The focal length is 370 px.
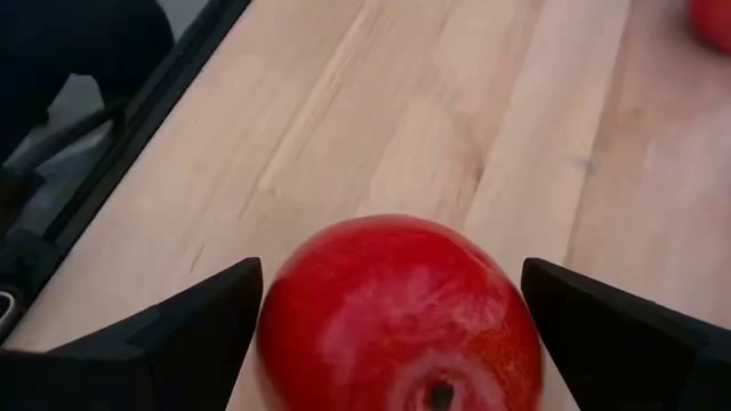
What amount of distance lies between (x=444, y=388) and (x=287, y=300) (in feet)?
0.120

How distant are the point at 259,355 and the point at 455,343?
0.147 ft

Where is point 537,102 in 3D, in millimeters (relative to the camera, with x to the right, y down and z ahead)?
(86, -52, 182)

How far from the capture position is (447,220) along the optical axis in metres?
0.161

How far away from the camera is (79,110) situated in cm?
16.9

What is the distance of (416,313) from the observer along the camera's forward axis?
7.2cm

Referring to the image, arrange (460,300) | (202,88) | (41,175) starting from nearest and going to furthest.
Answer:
1. (460,300)
2. (41,175)
3. (202,88)

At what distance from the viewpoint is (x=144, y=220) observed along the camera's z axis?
157 mm

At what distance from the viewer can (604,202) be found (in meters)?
0.165

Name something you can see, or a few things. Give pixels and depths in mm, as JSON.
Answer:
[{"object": "pale wooden bench", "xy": [457, 103], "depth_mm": 180}, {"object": "red apple", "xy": [400, 314], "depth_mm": 72}]

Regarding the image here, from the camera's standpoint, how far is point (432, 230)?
8.8 cm

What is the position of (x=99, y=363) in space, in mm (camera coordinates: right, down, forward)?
(-34, 20, 48)

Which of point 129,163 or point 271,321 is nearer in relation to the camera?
point 271,321

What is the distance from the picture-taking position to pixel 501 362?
73 mm

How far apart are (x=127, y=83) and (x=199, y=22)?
0.158 ft

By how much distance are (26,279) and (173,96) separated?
9.6 centimetres

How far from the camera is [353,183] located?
16.5 centimetres

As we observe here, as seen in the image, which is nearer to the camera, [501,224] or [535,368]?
[535,368]
